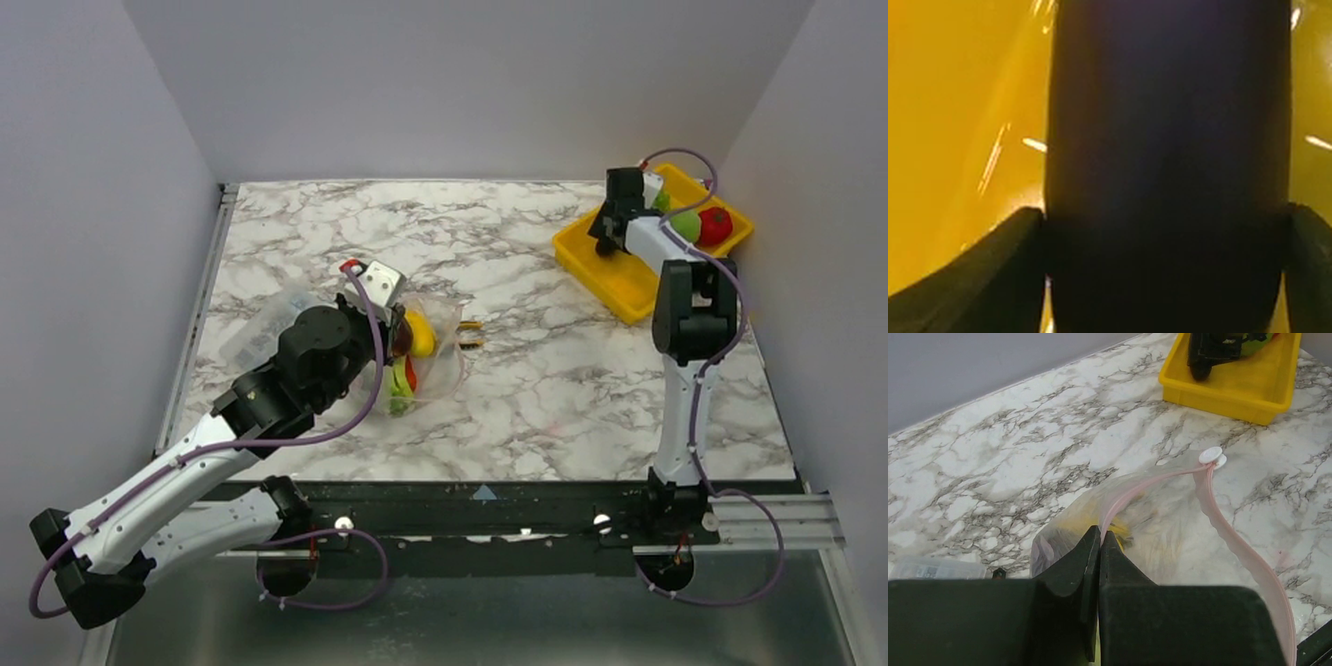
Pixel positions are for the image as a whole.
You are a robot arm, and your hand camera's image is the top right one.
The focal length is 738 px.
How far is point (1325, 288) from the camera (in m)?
0.099
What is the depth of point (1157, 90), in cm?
10.9
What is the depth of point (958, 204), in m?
0.170
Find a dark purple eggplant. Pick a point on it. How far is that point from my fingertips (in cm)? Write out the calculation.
Where the fingertips would meet: pixel (1166, 224), depth ≈ 14.9 cm
Dark purple eggplant: pixel (1173, 31), depth ≈ 10.8 cm
Ahead = object depth − fingertip depth = 10.8 − 14.9 = -4.1 cm
Right of the fingertips ≈ 0.3 cm
Down from the fingertips ≈ -3.4 cm
Distance = √(ahead² + right² + down²) = √((-4.1)² + 0.3² + (-3.4)²) = 5.3 cm
